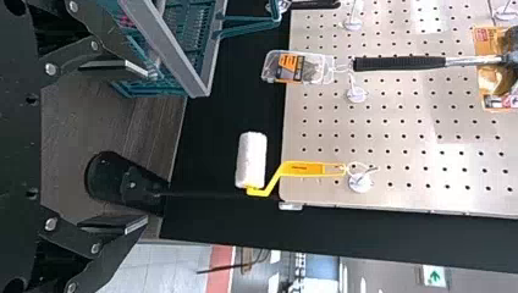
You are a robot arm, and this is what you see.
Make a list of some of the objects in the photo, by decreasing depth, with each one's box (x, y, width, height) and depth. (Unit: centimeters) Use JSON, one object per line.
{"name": "green exit sign", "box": [420, 265, 28, 23], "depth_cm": 433.0}
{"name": "white pegboard hook", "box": [342, 0, 21, 31], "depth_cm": 56.5}
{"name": "white pegboard hook", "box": [346, 70, 22, 34], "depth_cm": 50.2}
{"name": "metal pegboard", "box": [280, 0, 238, 217], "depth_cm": 45.6}
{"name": "clear plastic hardware package", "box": [261, 50, 74, 34], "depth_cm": 44.8}
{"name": "white pegboard hook", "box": [348, 162, 31, 31], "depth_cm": 44.5}
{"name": "hammer with black handle", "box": [353, 26, 165, 46], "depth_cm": 42.3}
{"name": "yellow paint roller", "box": [235, 132, 113, 65], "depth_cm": 38.4}

